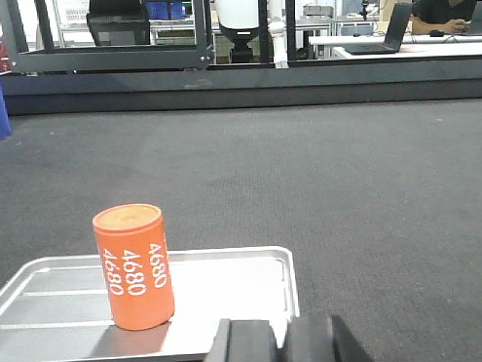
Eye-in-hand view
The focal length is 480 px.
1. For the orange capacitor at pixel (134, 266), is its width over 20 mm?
yes
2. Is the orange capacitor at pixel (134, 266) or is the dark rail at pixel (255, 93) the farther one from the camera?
the dark rail
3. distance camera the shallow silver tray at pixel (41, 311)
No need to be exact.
372 mm
